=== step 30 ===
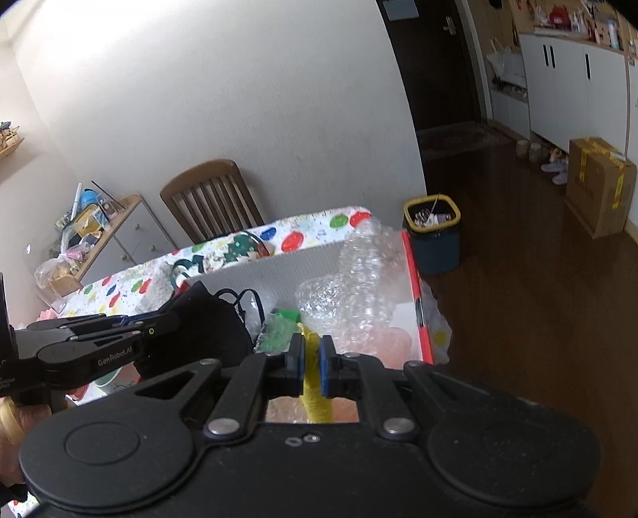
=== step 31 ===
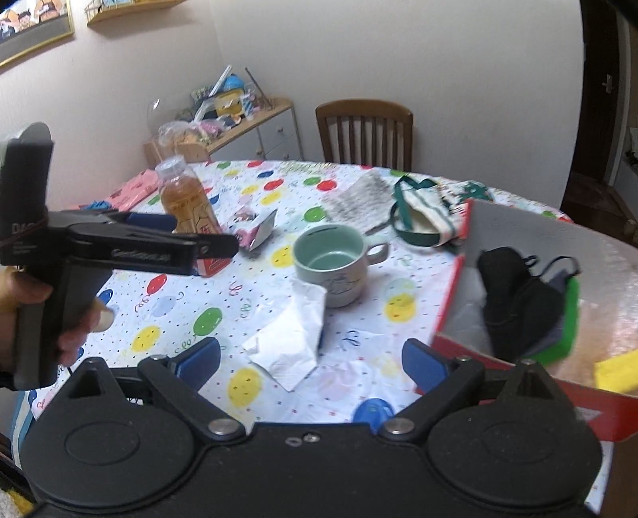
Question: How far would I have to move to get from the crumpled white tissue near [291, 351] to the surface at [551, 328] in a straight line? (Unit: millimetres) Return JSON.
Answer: {"answer_mm": 276}

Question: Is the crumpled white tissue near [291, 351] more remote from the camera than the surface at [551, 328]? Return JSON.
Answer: {"answer": true}

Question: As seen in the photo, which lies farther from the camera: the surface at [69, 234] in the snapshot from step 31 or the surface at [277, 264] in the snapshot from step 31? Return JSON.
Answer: {"answer": "surface at [277, 264] in the snapshot from step 31"}

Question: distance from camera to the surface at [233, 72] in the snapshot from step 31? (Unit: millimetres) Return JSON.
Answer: {"answer_mm": 1202}

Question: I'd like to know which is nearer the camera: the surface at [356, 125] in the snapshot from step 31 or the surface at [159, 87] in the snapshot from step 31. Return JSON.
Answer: {"answer": "surface at [159, 87] in the snapshot from step 31"}

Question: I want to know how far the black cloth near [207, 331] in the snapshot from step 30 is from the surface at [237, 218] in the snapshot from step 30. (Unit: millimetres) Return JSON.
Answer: {"answer_mm": 1105}

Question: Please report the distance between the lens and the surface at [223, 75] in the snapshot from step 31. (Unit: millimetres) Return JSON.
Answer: {"answer_mm": 1105}

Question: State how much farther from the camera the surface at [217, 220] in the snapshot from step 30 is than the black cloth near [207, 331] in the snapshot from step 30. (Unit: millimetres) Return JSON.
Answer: {"answer_mm": 1076}

